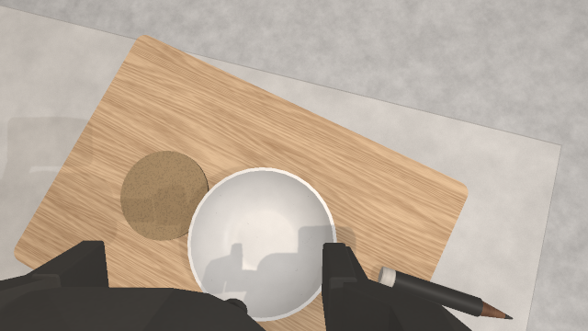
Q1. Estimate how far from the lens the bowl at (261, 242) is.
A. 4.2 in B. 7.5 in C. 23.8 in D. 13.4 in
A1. D

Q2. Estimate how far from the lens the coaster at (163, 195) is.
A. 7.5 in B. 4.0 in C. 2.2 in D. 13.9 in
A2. D

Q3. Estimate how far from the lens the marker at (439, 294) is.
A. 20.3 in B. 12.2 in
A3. B

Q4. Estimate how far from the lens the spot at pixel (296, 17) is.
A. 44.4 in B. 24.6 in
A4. A

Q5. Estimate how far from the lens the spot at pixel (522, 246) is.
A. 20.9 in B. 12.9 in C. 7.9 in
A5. B

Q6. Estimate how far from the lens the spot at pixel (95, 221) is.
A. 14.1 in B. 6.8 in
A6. A

